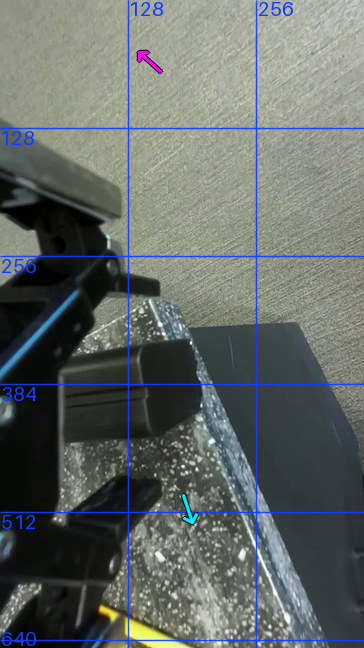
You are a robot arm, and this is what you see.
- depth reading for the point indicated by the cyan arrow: 8 inches
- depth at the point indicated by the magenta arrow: 46 inches
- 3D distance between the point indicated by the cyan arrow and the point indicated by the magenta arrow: 54 inches
